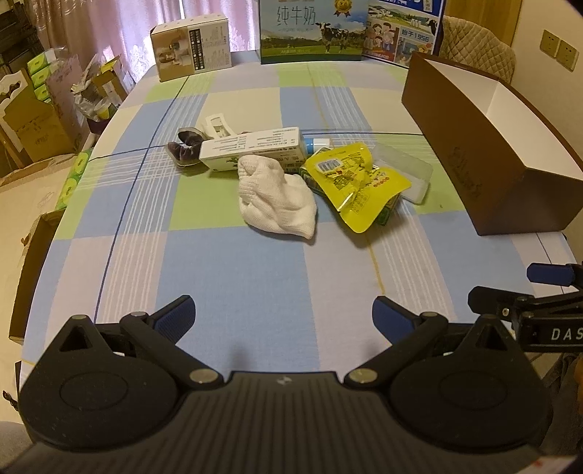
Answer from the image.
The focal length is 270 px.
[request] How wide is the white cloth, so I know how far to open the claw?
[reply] 8.2 centimeters
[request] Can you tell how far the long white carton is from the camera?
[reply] 29.6 centimeters
